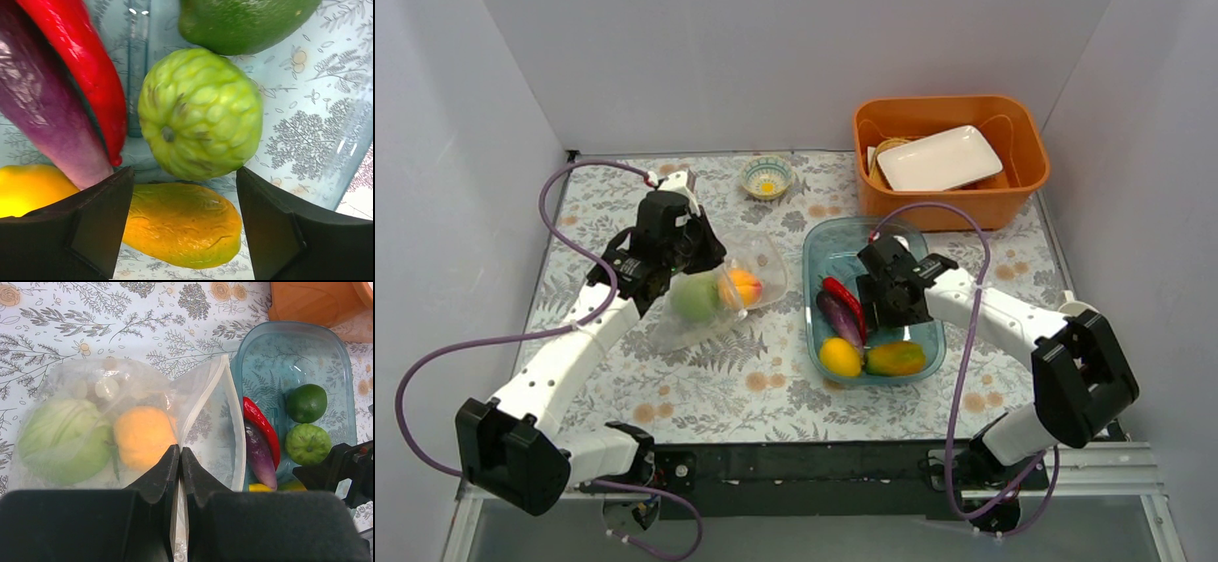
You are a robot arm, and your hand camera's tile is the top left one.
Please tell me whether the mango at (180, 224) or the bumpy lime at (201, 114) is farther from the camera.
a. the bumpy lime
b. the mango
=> b
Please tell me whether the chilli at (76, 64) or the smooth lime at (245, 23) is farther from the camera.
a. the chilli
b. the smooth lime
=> a
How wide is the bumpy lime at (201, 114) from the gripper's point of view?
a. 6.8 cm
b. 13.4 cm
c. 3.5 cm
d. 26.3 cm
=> a
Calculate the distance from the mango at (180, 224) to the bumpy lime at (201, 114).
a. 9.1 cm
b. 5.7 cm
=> a
